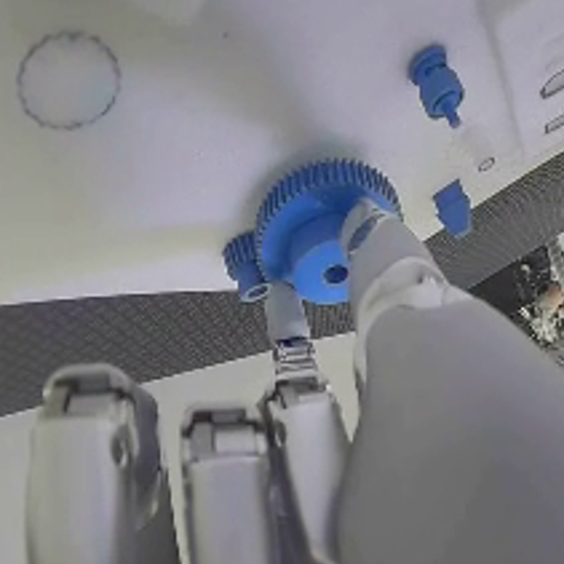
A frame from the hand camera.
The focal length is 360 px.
Which of these is closer to the viewer: point (338, 201) or point (223, 44)? Reply in plain English. Point (223, 44).
What is the distance between the camera and point (399, 25)? Reply in plain English. 9 cm.
How far away does point (145, 308) sit from the point where this was shot? Reply in plain English. About 21 cm.
In this image, which is closer: point (463, 159) or point (541, 183)? Reply in plain English. Point (463, 159), by the look of it.
Estimate how far point (399, 25) lies from point (541, 183) in the physical scene. Reply in plain English. Roughly 24 cm.
